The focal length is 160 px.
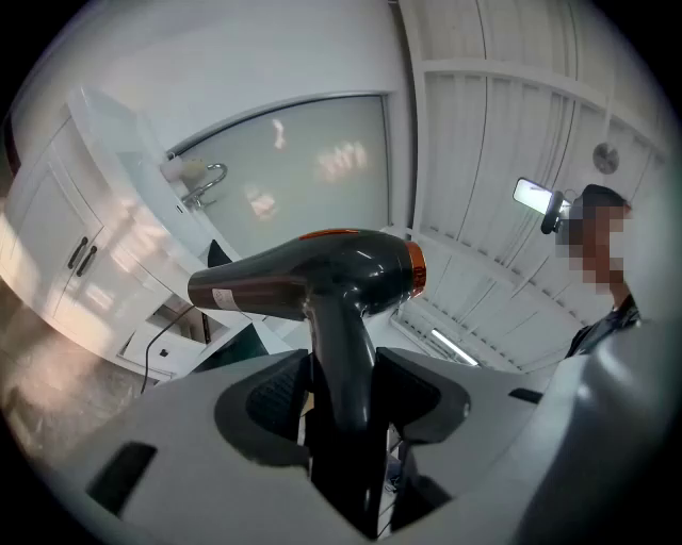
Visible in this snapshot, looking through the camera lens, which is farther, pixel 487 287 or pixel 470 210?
pixel 487 287

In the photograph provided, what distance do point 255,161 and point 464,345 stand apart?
147.72 inches

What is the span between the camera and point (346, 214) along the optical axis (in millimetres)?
1530

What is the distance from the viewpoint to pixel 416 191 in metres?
1.724

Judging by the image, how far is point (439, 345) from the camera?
3.180 meters

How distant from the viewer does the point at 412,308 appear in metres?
3.301

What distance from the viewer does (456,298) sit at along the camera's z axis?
227.0 centimetres

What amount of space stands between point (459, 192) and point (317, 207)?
147.7 centimetres

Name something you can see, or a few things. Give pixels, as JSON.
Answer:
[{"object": "dryer", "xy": [320, 277]}]

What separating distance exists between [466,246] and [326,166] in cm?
179.1

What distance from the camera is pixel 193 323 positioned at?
611 mm

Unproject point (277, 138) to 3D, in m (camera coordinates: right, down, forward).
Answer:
(-0.385, -0.819, 0.794)

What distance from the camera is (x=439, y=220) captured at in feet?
5.825

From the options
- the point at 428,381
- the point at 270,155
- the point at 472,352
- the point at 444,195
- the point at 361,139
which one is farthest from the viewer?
the point at 472,352

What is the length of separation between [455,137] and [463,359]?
147.41 inches

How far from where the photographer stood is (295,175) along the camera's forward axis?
100.9 cm

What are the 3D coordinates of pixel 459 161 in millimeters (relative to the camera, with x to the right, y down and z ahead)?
(1150, -1058, 1155)

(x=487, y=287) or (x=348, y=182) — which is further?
(x=487, y=287)
